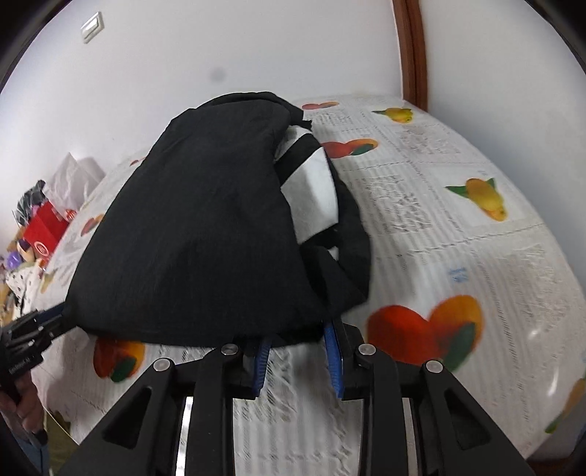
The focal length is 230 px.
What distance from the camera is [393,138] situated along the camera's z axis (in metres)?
0.262

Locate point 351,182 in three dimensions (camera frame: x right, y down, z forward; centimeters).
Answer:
(5.5, -6.0, 20.6)

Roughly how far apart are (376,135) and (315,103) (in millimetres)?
237

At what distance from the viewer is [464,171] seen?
0.194 metres

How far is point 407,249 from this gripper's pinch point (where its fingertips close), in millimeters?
86

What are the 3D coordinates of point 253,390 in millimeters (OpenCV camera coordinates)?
(-14, 50, 64)

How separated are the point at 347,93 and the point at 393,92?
0.135 m

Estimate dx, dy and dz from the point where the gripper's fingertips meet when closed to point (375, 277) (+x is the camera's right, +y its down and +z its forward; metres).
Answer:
(0.051, -0.016, 0.006)

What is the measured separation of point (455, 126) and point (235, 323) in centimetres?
55.1

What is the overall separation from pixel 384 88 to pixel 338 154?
41.5 centimetres

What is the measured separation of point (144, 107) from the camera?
43.0 cm

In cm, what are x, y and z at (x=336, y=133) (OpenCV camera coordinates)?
(6.0, -16.1, 29.3)

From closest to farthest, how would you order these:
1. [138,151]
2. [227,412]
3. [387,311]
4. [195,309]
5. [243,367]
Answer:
[227,412] < [243,367] < [195,309] < [387,311] < [138,151]

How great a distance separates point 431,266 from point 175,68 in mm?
651

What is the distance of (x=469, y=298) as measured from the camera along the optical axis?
109mm

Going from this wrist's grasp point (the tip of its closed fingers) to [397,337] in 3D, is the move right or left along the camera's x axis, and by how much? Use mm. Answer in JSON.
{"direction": "right", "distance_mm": 56}

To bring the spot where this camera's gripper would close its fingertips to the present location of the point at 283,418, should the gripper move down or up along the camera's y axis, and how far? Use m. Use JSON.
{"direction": "down", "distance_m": 0.052}

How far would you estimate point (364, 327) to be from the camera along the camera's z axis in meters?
0.116

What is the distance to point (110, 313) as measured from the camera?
0.104 metres

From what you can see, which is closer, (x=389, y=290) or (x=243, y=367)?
(x=243, y=367)

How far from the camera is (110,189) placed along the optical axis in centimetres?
37.8

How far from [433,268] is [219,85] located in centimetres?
58.6

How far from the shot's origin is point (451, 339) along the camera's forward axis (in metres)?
0.097

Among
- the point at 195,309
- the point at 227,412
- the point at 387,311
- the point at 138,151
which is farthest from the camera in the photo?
the point at 138,151

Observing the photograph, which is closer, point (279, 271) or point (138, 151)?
point (279, 271)

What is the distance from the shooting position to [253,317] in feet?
0.313

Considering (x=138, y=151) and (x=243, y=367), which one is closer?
(x=243, y=367)
